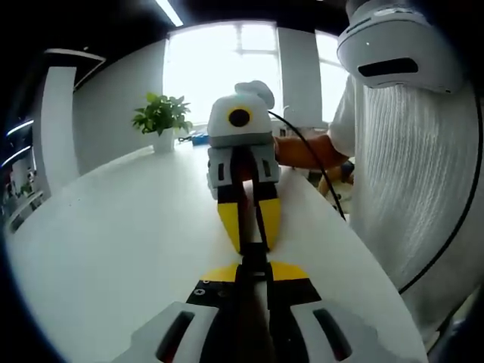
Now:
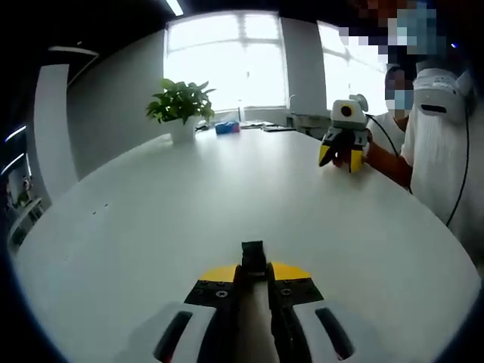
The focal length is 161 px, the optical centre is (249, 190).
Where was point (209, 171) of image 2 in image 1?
[149, 180]
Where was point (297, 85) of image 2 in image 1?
[292, 96]
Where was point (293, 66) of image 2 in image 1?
[288, 77]
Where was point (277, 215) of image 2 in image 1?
[149, 218]
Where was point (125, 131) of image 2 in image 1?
[125, 135]
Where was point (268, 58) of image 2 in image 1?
[264, 68]
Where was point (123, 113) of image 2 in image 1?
[124, 118]
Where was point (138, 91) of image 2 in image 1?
[138, 99]
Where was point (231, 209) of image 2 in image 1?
[131, 210]
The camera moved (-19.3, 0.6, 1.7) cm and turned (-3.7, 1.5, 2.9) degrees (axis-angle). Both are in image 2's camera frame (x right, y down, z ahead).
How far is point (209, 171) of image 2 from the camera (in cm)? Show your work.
Match in image 1: (149, 180)
Lens distortion: too large to triangulate
Depth ≈ 34.5 cm
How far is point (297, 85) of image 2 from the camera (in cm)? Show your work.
Match in image 1: (292, 96)
Lens distortion: too large to triangulate
Depth ≈ 184.6 cm
